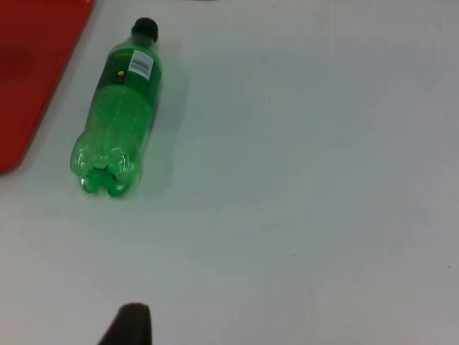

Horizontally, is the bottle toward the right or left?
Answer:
left
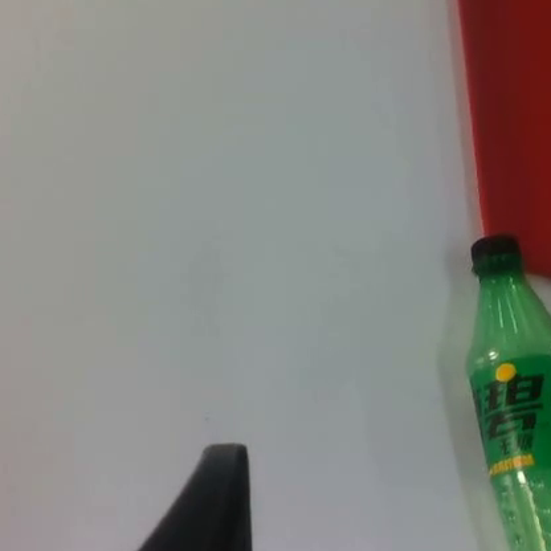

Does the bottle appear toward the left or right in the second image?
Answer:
right
